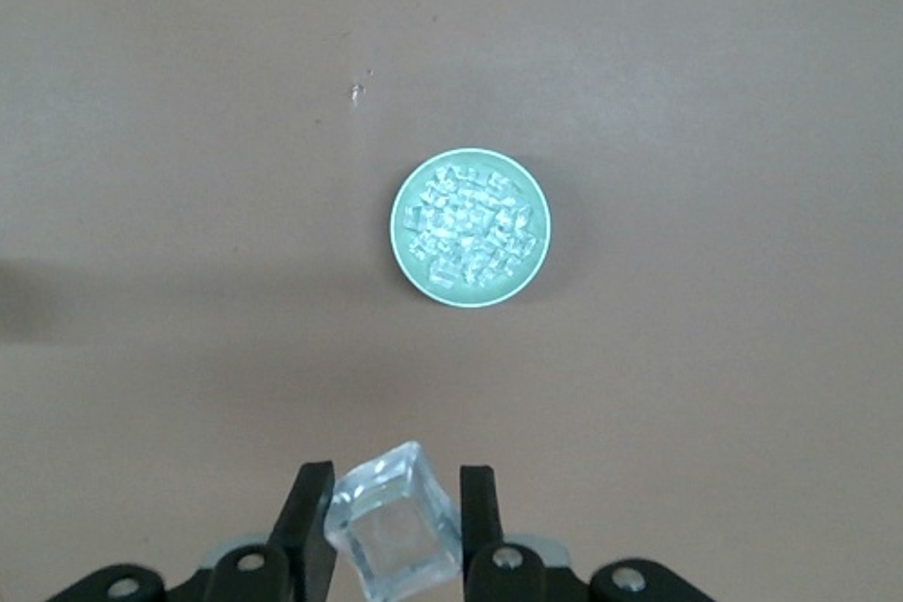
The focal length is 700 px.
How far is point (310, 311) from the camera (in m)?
0.66
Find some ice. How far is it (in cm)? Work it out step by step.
Pixel: (391, 519)
Edge pixels: (359, 466), (429, 586)
Apparent size = √((429 − 359)² + (586 − 466)²) = 139 px
True size ≈ 3.4 cm
Distance from the camera = focal length × true size / apparent size = 700 × 3.4 / 139 = 17.1 cm
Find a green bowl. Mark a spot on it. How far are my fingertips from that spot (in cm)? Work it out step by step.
Where the fingertips would meet: pixel (395, 501), depth ≈ 16.4 cm
Green bowl: pixel (464, 297), depth ≈ 61.6 cm
Forward = object depth − fingertip depth = 61.6 − 16.4 = 45.2 cm
Right of the fingertips ≈ 3.0 cm
Down from the fingertips ≈ -1.6 cm
Total distance = √(forward² + right² + down²) = √(45.2² + 3.0² + (-1.6)²) = 45.3 cm
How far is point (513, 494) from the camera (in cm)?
67.2
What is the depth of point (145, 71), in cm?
63.7
